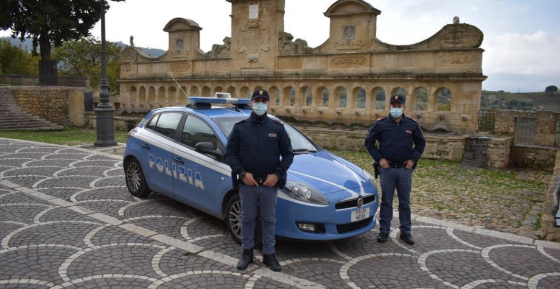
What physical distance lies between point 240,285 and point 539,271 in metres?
3.42

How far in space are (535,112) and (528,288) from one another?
397 inches

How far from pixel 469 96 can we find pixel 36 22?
25.1 m

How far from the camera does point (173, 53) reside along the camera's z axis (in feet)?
73.5

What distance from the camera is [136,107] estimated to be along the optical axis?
2425 centimetres

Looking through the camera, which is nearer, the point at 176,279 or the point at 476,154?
the point at 176,279

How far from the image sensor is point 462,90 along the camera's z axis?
1464 cm

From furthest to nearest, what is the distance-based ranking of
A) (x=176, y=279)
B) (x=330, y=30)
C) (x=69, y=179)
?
(x=330, y=30)
(x=69, y=179)
(x=176, y=279)

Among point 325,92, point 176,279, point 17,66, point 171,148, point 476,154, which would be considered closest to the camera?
point 176,279

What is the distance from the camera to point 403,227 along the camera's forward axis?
593cm

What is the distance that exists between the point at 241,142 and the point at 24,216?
13.1 ft

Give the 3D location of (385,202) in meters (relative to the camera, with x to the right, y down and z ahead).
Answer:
(1.42, 0.78, 5.91)

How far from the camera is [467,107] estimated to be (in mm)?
14617

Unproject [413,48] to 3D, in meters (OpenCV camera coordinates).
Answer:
(4.70, -3.37, 15.44)

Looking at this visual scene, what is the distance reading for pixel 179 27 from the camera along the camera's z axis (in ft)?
71.9

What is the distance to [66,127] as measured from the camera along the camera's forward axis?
25.4 meters

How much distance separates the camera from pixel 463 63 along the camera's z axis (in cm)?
1452

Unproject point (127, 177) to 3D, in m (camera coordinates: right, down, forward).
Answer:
(-2.79, 0.60, 8.02)

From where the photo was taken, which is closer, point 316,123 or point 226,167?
point 226,167

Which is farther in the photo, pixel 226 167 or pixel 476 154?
pixel 476 154

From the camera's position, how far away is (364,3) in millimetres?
16031

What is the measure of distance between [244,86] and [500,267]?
1586cm

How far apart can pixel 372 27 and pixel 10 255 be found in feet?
46.4
